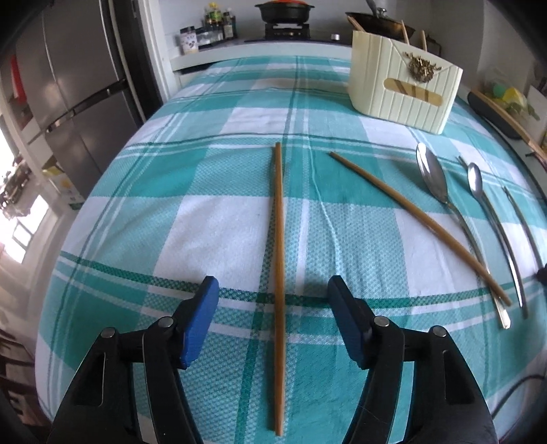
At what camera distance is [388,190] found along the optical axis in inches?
6.41

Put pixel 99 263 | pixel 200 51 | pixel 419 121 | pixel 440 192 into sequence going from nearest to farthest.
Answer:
pixel 99 263 → pixel 440 192 → pixel 419 121 → pixel 200 51

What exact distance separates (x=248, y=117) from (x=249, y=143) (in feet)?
0.217

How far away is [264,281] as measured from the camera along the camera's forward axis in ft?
0.412

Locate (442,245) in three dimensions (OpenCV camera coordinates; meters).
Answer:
(0.139, 0.016, 0.130)

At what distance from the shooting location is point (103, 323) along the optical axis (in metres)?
0.106

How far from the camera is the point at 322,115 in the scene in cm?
24.6

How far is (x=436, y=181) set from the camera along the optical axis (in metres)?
0.157

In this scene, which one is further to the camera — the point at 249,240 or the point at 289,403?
the point at 249,240

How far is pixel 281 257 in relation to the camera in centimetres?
13.4

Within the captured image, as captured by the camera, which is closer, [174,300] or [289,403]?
[289,403]

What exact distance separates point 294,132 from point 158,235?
0.581 ft

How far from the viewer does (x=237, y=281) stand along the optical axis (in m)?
0.126

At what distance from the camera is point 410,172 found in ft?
0.593

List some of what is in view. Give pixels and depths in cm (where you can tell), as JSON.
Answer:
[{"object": "fridge", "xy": [68, 85]}, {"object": "pot", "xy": [283, 12]}, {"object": "wooden chopstick", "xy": [279, 239], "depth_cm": 14.1}, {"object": "cream ribbed utensil holder", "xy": [403, 92], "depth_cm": 20.3}]

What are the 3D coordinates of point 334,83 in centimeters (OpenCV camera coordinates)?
(12.5, -28.6, 34.0)

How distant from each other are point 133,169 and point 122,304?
0.163 meters
